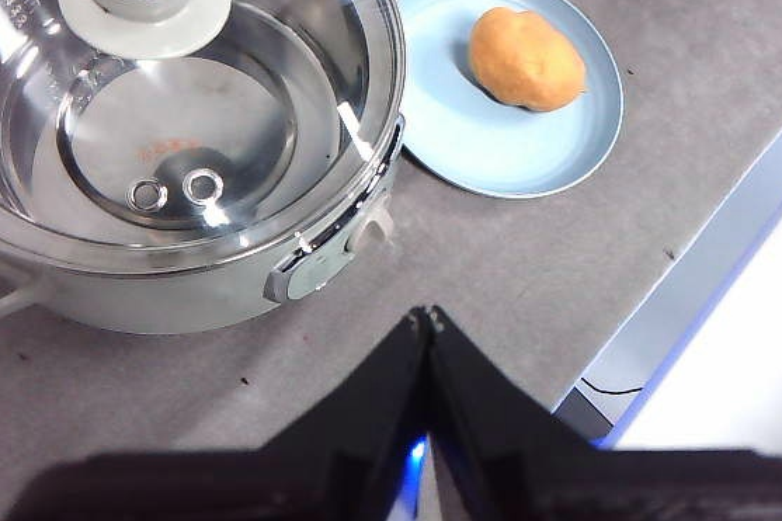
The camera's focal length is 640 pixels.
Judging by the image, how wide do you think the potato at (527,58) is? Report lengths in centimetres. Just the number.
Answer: 6.7
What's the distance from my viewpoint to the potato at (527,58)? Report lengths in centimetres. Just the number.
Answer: 46.0
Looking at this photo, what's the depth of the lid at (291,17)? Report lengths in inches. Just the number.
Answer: 16.1
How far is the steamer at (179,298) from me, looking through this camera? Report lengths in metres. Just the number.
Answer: 0.299
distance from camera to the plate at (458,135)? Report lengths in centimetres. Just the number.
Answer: 48.2
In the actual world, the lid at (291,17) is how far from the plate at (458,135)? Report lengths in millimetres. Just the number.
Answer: 149
